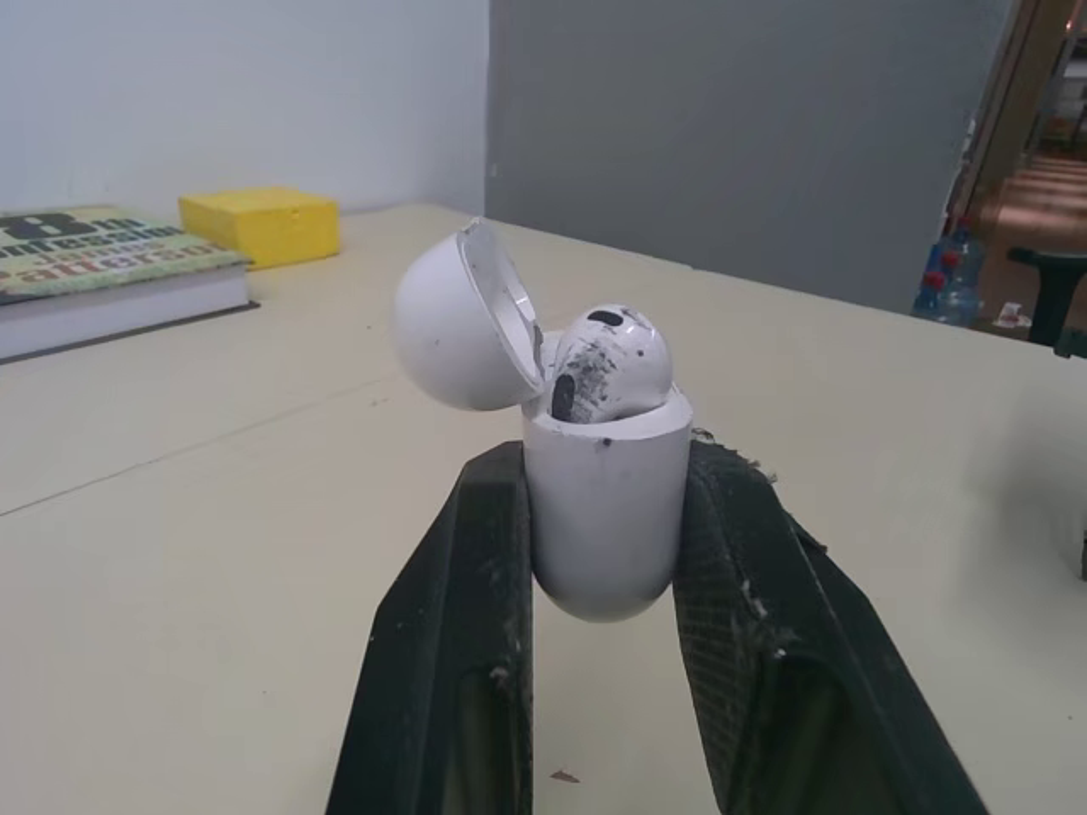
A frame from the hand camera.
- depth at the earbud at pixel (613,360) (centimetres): 7.3
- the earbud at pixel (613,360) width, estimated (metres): 0.013
